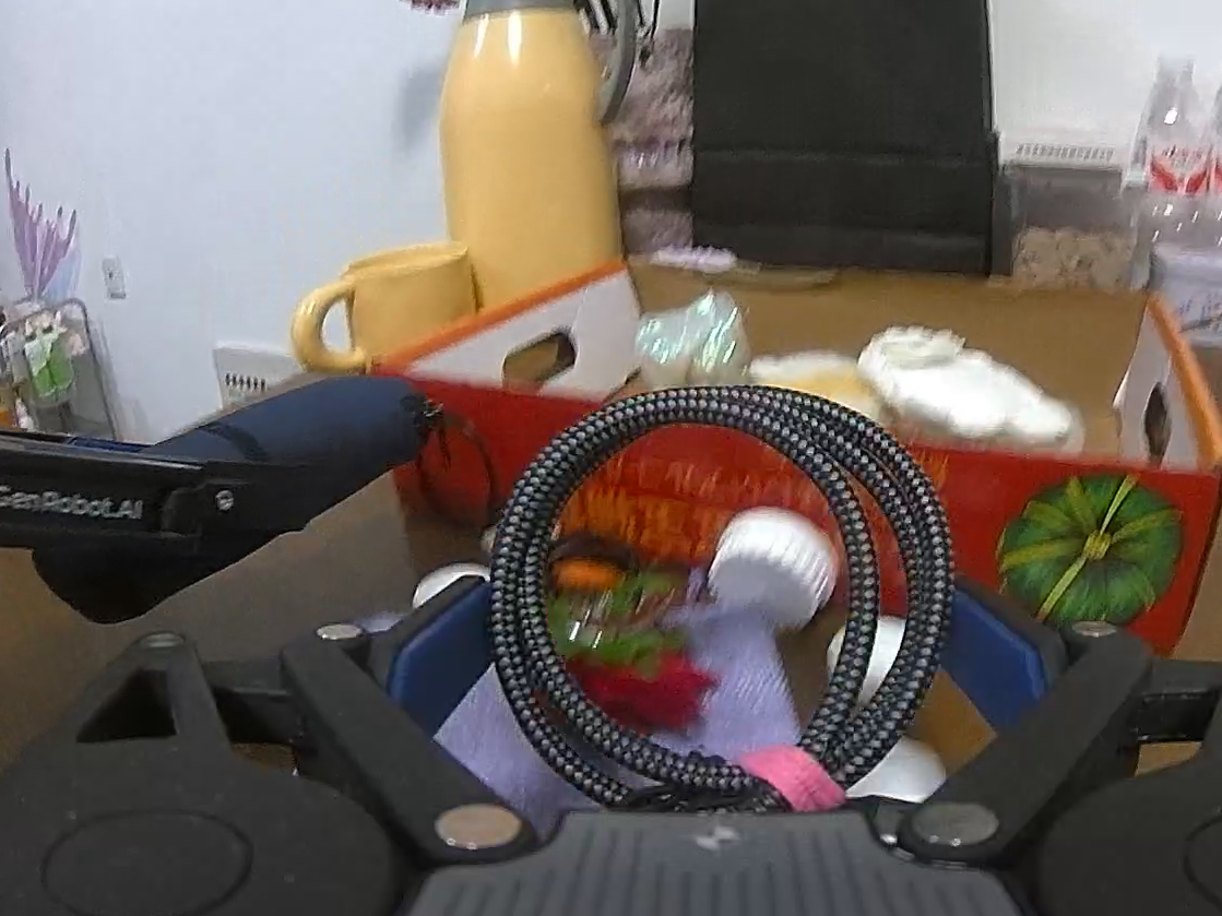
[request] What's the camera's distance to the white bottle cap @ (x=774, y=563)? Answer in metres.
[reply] 0.251 metres
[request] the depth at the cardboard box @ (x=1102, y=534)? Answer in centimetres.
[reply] 22.6 centimetres
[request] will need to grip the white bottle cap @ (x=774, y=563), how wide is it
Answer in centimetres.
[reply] 3.9 centimetres
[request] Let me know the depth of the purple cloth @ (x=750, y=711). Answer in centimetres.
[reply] 21.7 centimetres
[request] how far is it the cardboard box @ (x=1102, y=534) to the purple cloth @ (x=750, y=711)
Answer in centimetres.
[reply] 11.7 centimetres
